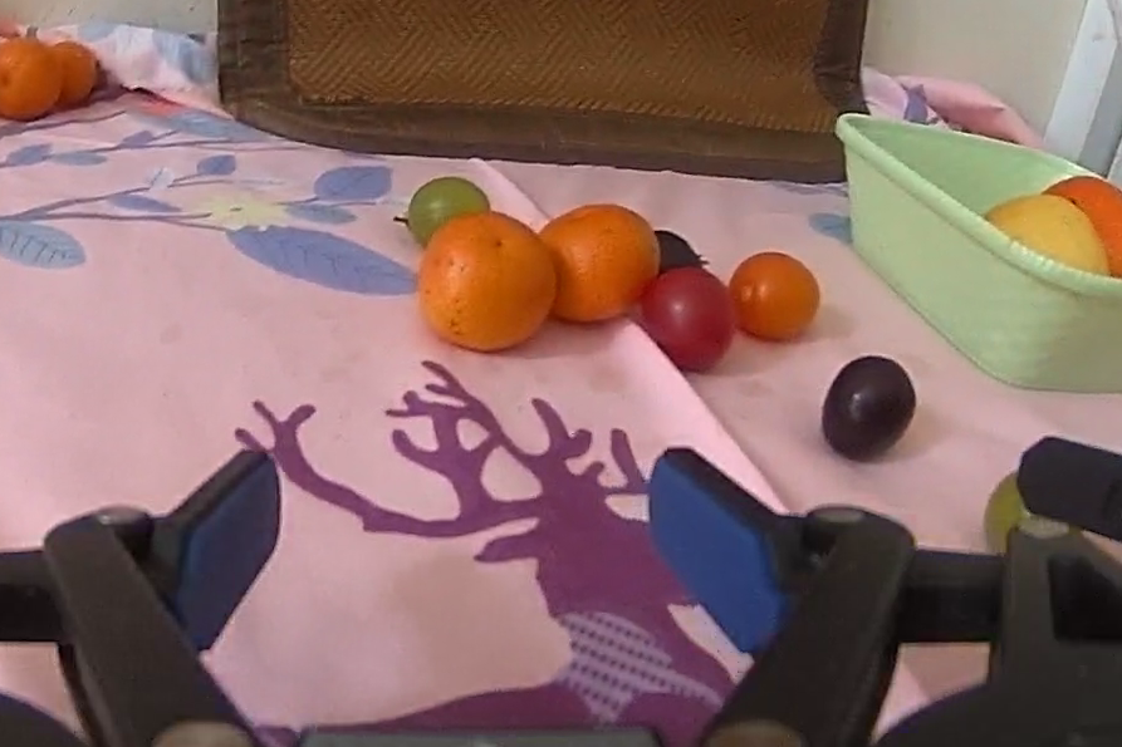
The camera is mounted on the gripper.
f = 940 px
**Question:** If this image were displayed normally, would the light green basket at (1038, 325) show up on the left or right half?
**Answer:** right

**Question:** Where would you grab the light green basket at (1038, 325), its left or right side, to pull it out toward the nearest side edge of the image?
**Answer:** right

